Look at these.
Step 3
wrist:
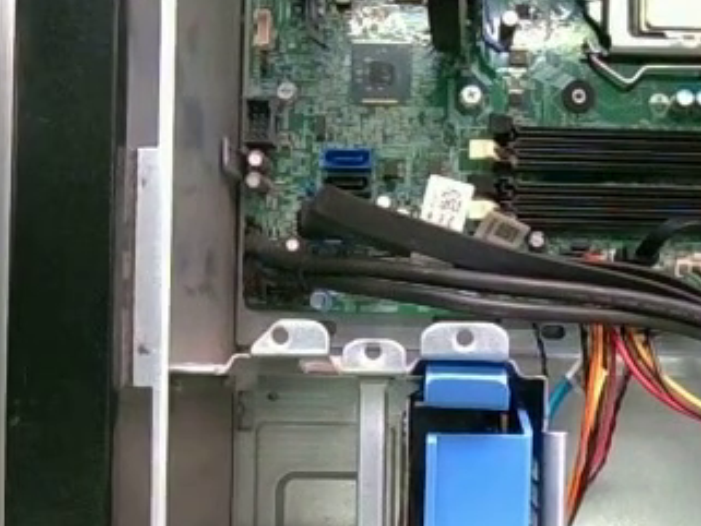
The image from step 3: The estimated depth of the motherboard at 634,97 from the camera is 12.3 inches.
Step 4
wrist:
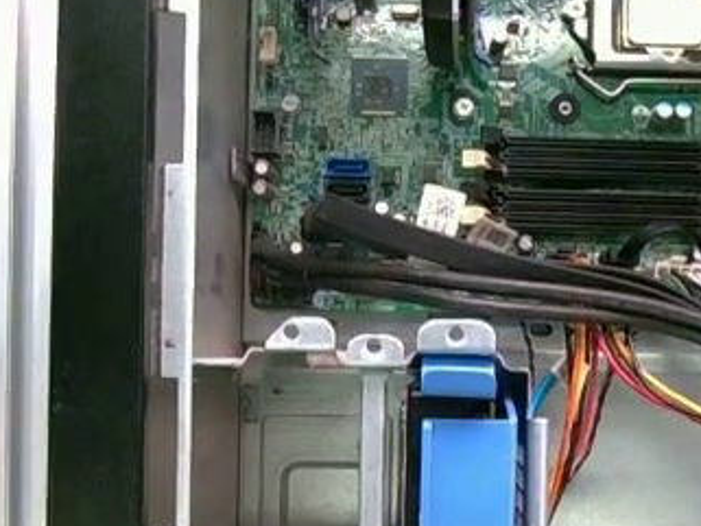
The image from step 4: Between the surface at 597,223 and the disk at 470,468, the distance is 6.5 inches.
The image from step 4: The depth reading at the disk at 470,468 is 7.2 inches.
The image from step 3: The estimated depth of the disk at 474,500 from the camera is 6.4 inches.
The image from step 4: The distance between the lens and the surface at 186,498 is 7.1 inches.
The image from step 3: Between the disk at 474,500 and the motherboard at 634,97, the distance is 7.8 inches.
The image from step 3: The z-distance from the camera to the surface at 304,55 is 12.8 inches.
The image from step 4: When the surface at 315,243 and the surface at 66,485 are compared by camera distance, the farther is the surface at 315,243.
